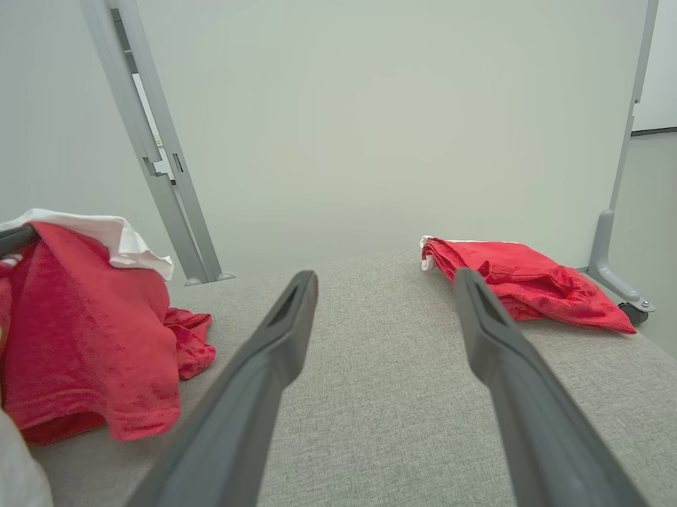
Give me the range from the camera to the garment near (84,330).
Around 23.6 cm

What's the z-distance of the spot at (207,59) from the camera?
Around 61.3 cm

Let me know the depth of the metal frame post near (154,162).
Around 68.0 cm

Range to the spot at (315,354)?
Around 30.9 cm

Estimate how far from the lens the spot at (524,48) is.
Around 64.4 cm

